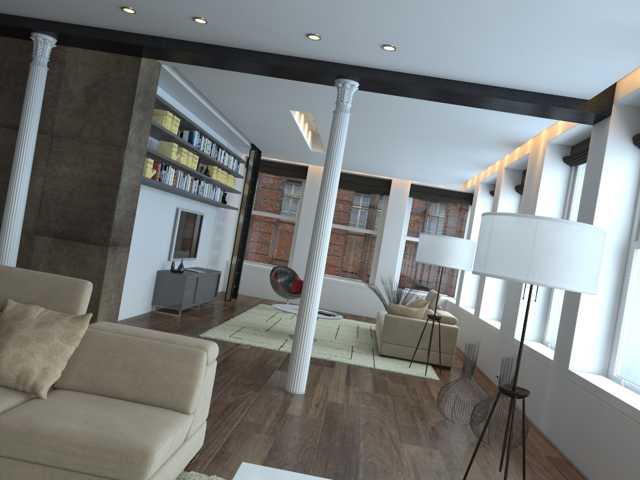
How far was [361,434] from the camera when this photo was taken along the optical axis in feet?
14.3

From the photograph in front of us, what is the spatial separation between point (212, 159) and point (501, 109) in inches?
186

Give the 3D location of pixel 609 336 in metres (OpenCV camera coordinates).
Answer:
(2.49, 0.83, 4.91)

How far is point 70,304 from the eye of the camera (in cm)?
327

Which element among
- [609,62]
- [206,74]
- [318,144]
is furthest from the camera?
[318,144]

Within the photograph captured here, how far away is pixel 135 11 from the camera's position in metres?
4.70

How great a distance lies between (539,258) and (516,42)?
5.81 ft

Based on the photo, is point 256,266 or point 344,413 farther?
point 256,266

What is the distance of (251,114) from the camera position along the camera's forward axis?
806 cm

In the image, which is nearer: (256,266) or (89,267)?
(89,267)

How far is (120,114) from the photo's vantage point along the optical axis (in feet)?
18.7

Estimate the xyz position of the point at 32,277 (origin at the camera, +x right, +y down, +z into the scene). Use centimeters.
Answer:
(-166, 22, 333)

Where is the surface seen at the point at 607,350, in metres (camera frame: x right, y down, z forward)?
(2.46, 0.94, 4.91)

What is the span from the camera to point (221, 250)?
1189 centimetres

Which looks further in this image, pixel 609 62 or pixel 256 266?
pixel 256 266

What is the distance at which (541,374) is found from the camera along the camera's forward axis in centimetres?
555

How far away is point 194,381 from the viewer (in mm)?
3080

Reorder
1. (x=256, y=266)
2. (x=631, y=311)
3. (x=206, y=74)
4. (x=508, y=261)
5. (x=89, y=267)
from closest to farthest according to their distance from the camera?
(x=508, y=261) → (x=631, y=311) → (x=89, y=267) → (x=206, y=74) → (x=256, y=266)

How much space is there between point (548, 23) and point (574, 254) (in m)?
1.56

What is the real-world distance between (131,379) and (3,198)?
3.67m

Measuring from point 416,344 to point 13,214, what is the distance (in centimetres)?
503

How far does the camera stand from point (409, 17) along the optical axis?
12.8 feet

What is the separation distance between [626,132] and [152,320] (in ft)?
19.4
